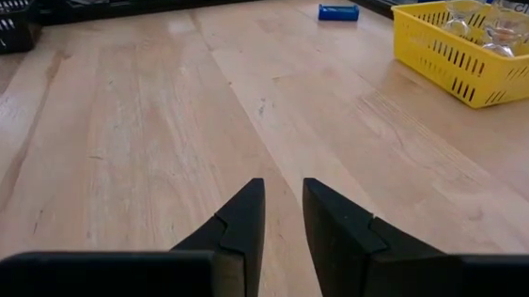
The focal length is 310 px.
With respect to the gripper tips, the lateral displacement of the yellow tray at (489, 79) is 19.0 centimeters right.
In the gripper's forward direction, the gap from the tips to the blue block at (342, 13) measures 41.7 centimeters.
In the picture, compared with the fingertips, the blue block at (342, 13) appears higher.
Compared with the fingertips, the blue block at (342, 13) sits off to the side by 12.6 centimeters right.
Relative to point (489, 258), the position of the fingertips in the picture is higher.
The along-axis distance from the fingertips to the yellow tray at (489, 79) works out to 16.4 centimeters.
